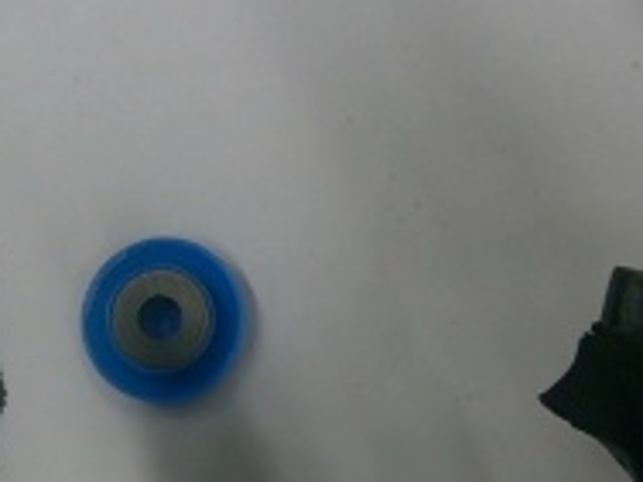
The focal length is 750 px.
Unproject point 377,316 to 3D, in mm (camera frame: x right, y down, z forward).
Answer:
(10, 14, 139)

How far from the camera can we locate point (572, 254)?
0.144m

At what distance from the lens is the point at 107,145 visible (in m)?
0.141

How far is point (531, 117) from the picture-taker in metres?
0.148

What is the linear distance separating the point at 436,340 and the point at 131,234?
6.0 cm

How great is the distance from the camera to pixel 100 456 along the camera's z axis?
13.0 centimetres

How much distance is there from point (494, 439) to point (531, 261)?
0.033 meters

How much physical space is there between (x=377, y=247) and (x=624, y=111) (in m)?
0.054

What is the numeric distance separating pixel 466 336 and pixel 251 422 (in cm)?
4.2

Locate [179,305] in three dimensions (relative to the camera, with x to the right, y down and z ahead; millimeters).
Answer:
(-25, 11, 129)

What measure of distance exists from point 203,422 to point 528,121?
0.272 feet

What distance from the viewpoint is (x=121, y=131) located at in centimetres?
14.1

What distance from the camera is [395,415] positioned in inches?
5.34

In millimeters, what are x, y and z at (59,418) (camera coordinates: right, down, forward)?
(-48, 33, 130)

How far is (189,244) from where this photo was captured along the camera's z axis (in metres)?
0.132

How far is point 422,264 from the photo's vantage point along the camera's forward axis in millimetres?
141

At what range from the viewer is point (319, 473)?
13.3 cm

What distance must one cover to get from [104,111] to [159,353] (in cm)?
5.0
